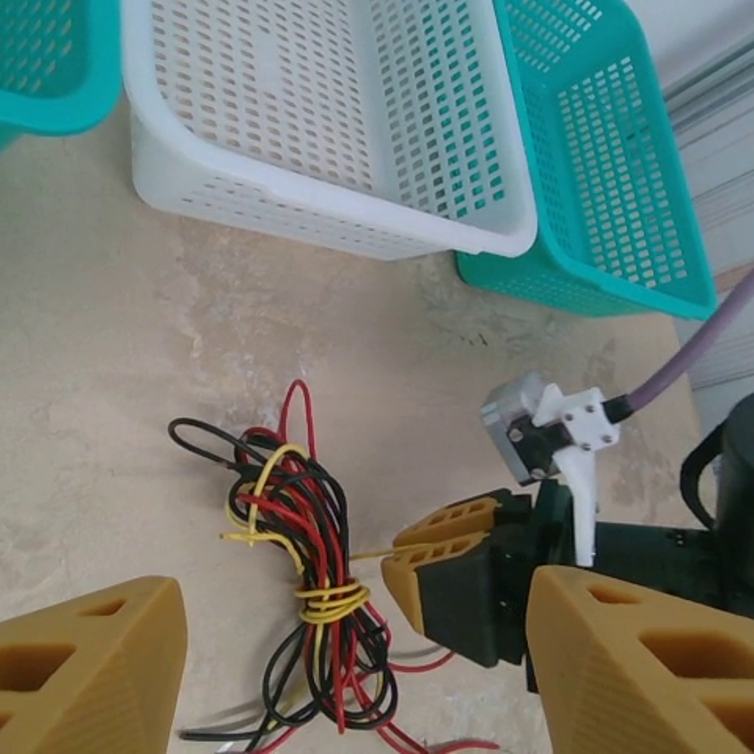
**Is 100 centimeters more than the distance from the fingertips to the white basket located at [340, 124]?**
yes

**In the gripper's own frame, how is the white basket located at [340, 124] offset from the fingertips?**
left 0.8 centimeters, up 3.8 centimeters and forward 42.2 centimeters

